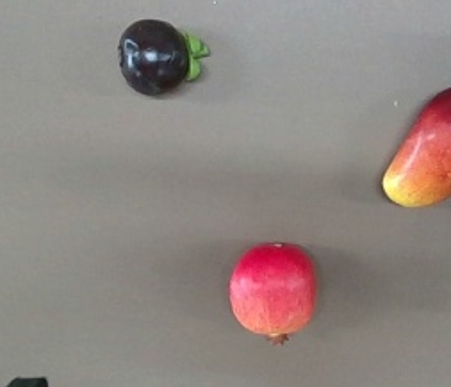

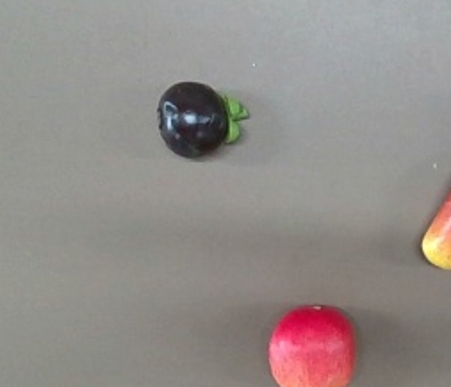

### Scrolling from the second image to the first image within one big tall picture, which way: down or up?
down

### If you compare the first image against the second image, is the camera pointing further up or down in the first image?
down

